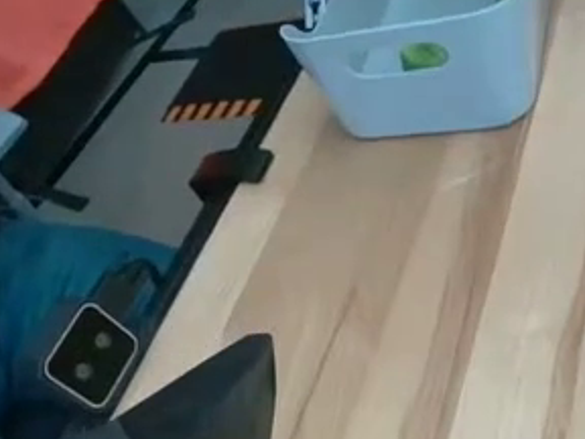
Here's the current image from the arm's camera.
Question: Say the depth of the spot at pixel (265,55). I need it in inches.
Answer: 91.8 inches

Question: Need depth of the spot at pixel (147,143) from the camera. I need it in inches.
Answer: 88.9 inches

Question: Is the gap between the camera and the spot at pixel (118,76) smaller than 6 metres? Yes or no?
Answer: yes

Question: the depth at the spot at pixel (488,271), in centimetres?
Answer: 31.1 centimetres

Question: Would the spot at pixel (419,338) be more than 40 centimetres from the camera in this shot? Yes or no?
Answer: no

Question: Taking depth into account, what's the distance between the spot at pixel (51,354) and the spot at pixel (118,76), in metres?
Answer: 2.488 metres

